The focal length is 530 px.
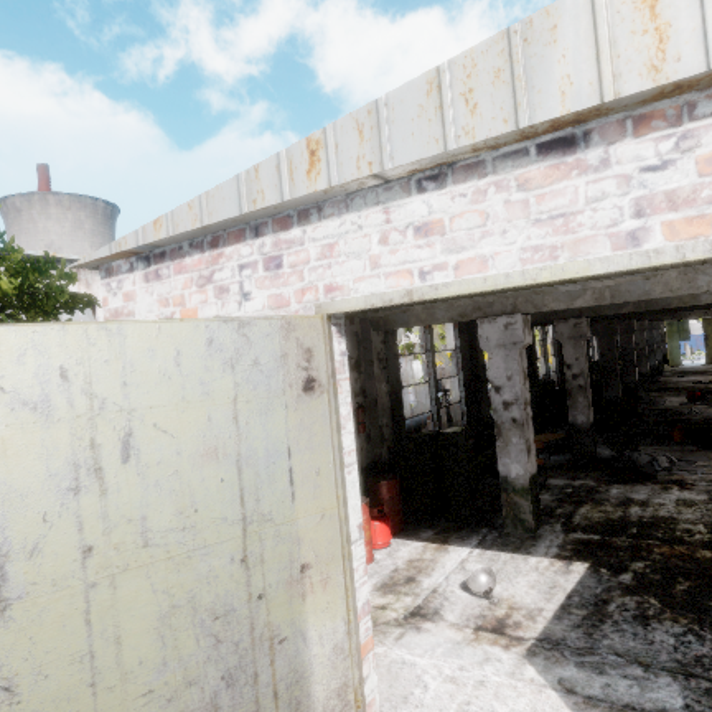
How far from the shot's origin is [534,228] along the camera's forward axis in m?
3.75

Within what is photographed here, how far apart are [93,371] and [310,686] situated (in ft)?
10.3

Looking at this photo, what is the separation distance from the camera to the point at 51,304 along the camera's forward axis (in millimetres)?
9041

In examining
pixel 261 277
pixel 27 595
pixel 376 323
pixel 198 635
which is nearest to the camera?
pixel 27 595

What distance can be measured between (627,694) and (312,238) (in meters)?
5.27

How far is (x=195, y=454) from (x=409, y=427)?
13.3 metres

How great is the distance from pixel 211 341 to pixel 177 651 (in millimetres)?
2266

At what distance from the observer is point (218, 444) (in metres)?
4.14

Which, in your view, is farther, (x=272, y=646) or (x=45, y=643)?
(x=272, y=646)

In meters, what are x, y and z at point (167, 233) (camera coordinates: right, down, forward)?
(-2.00, -1.31, 5.63)

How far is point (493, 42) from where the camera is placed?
11.8ft

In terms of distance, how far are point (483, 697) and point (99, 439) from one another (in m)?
4.40

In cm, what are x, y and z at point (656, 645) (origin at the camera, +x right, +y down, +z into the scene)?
(331, 317, 577)

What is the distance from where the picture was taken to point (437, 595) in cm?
746

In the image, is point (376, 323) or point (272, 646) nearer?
point (272, 646)

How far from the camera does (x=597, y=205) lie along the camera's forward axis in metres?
3.51

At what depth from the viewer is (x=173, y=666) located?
3867 millimetres

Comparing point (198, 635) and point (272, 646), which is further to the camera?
point (272, 646)

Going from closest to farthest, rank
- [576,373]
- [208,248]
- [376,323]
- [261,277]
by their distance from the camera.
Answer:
[261,277], [208,248], [376,323], [576,373]

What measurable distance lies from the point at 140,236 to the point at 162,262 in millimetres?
366

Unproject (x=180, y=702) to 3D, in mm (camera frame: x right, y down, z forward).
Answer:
(-1260, 2492, 3881)

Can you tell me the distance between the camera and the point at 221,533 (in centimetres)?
412

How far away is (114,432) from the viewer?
371 cm
